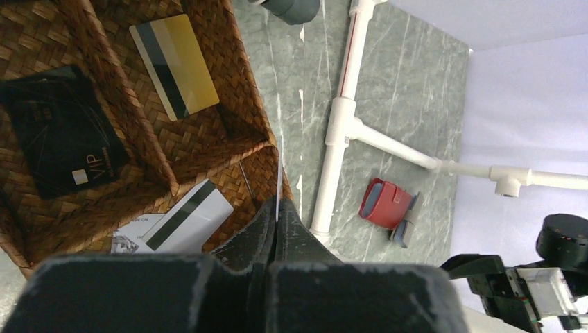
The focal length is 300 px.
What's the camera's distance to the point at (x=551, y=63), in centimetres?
69.8 centimetres
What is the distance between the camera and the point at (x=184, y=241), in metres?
0.303 metres
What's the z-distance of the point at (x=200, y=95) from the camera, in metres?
0.294 metres
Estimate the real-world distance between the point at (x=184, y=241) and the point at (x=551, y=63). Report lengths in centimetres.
88.2 centimetres
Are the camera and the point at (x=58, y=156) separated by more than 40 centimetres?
no
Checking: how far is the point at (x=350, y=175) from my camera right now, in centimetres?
48.5 centimetres
